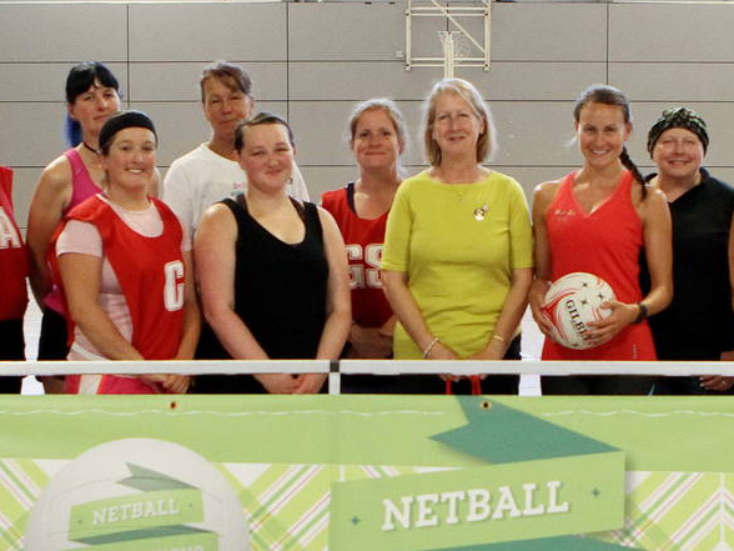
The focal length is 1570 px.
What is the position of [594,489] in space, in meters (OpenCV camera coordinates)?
(0.52, 0.49, 3.54)

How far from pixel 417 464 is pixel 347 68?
17409 millimetres

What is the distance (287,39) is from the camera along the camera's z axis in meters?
20.6

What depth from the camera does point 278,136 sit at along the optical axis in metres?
4.37

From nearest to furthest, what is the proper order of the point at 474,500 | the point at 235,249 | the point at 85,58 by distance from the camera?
1. the point at 474,500
2. the point at 235,249
3. the point at 85,58

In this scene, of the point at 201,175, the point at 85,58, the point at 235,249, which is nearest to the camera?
the point at 235,249

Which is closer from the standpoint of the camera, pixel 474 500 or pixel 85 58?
pixel 474 500

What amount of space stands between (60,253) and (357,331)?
0.98m

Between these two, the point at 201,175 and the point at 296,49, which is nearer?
the point at 201,175

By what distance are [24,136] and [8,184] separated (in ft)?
55.0

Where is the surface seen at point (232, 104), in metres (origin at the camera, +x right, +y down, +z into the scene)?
(-0.43, -0.55, 5.12)

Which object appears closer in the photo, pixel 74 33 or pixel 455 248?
pixel 455 248

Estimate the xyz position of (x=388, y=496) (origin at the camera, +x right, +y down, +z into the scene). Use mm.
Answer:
(50, 504, 3568)

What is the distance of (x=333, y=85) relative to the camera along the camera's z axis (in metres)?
20.8

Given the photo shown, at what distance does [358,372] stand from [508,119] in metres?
17.2

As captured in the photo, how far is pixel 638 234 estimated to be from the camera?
4499 mm

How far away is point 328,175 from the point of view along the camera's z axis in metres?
21.1

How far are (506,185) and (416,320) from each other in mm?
474

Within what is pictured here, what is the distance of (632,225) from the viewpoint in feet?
14.7

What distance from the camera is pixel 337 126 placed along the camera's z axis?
68.7ft

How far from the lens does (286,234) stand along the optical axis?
436 cm

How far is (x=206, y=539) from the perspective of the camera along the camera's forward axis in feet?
11.8

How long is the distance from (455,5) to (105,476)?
57.3 ft
